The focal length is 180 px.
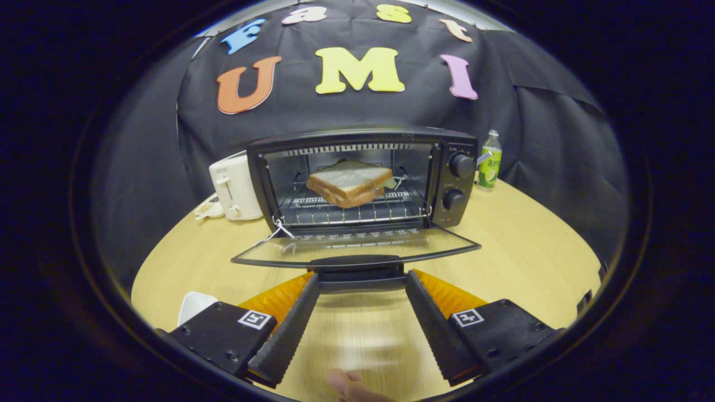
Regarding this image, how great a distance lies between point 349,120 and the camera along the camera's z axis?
571 mm

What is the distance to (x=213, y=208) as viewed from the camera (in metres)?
0.381

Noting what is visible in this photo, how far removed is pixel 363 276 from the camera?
0.452ft

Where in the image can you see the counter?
[531, 262]

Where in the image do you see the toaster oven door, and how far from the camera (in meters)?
(357, 247), 0.266 meters

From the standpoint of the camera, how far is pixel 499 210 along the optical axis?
34.1cm

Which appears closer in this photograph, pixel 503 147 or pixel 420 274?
pixel 420 274

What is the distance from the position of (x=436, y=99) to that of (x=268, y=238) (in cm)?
76.1

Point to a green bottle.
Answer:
(490,161)

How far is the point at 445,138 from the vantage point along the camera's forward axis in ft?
0.646

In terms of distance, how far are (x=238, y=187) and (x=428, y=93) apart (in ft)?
2.394

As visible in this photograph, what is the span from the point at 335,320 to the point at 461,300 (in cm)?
13.2

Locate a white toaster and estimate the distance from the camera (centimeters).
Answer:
(237, 187), 29.9 centimeters

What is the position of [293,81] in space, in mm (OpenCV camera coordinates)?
(-259, -528, 476)

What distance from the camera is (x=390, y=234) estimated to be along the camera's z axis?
288 mm

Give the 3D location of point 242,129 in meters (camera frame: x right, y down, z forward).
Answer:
(-0.461, -0.326, 0.513)

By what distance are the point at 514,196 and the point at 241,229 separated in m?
0.735

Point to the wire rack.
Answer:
(357, 211)

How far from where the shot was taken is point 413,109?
569 millimetres

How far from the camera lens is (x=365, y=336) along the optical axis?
0.128 meters

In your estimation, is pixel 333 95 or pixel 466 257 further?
pixel 333 95

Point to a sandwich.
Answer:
(351,183)

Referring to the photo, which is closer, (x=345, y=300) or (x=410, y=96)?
(x=345, y=300)
